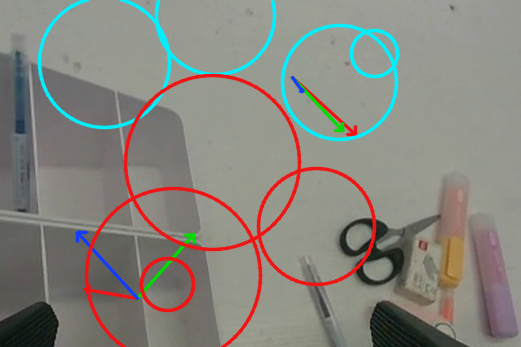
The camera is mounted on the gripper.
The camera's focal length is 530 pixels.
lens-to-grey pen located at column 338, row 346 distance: 411 millimeters.
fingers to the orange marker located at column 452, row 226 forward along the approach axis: 253 millimeters.
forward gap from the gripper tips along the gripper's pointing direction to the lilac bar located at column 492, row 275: 216 millimeters.
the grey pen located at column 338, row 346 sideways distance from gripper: 89 millimeters to the right.
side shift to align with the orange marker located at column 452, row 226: 207 millimeters to the right.
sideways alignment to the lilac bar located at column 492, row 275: 242 millimeters to the right.
